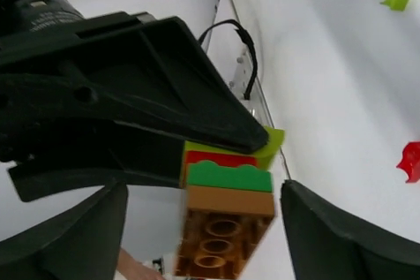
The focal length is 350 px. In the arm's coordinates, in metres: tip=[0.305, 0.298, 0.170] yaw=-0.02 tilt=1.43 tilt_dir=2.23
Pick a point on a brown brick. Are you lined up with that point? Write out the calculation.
Brown brick: pixel (223, 228)
Where the gripper would land if it went straight down: (203, 185)
Error right in the image ~ 0.024 m
Error up in the image ~ -0.014 m
Image right, in the arm's axes = (cos(yaw), sin(yaw)) = (cos(-0.02), sin(-0.02)) = (1.000, -0.020)
Image up, in the arm's axes = (-sin(yaw), cos(yaw)) = (0.020, 1.000)
Move = error right * image right + error up * image up = 0.024 * (1.000, -0.020) + (-0.014) * (0.020, 1.000) = (0.024, -0.014) m
New position = tip + move = (0.305, 0.298) + (0.024, -0.014) = (0.329, 0.284) m
Length of the move = sqrt(0.024**2 + (-0.014)**2) = 0.028 m
Lined up (within 0.02 m)? 0.028 >= 0.02, so no
